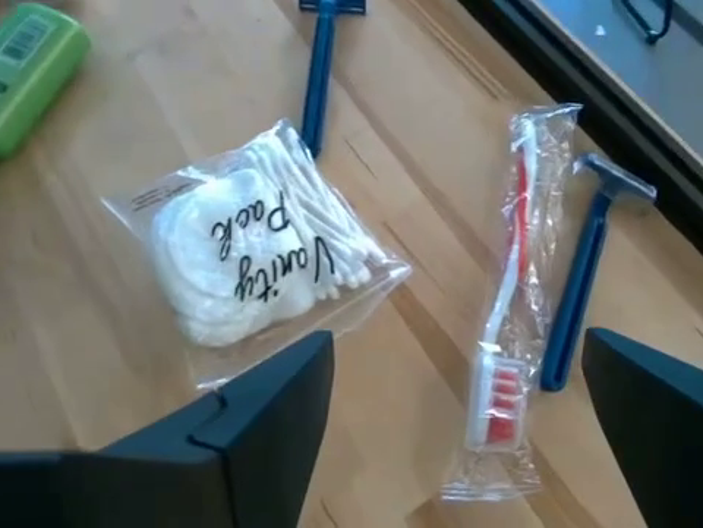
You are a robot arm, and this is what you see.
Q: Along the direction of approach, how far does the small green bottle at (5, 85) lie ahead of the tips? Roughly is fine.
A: It's 14 centimetres.
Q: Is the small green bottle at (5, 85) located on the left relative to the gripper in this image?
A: yes
